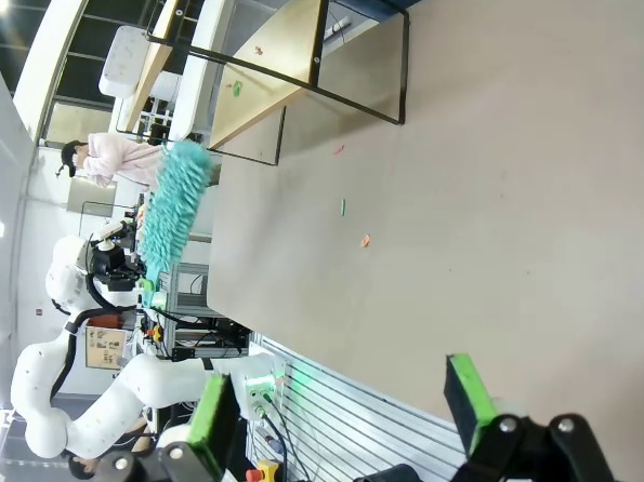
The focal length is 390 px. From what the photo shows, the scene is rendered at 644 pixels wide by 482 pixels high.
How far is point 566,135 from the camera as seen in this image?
1.075 ft

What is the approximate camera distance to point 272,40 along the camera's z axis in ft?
1.865

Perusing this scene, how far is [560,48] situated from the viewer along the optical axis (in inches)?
13.02

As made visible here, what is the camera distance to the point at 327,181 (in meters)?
0.683

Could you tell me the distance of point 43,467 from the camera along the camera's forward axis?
306.4cm

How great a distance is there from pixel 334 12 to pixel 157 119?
123.33 inches

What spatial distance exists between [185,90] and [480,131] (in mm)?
2007

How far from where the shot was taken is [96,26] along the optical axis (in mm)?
4483

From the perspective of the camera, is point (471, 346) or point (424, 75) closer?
point (471, 346)

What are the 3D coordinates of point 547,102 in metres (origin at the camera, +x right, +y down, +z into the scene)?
(0.237, -0.149, 0.347)

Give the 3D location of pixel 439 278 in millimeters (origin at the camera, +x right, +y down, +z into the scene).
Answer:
(141, 44, 451)

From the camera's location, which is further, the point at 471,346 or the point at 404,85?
the point at 404,85

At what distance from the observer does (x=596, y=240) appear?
29.5 cm

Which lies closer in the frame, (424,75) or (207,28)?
(424,75)

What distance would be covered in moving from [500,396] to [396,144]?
0.364 m

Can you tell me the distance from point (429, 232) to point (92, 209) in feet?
19.161

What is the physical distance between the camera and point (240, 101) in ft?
2.102

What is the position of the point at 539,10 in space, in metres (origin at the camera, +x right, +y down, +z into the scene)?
(0.252, -0.273, 0.349)

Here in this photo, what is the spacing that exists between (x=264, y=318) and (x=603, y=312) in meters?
0.675

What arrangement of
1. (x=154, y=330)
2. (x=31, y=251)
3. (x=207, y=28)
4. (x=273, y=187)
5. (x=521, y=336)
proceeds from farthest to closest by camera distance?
(x=31, y=251)
(x=154, y=330)
(x=207, y=28)
(x=273, y=187)
(x=521, y=336)

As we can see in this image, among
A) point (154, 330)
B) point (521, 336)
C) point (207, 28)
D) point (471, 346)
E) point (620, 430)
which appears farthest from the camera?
point (154, 330)

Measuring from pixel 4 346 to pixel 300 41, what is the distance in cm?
583.3

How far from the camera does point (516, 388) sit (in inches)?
13.51
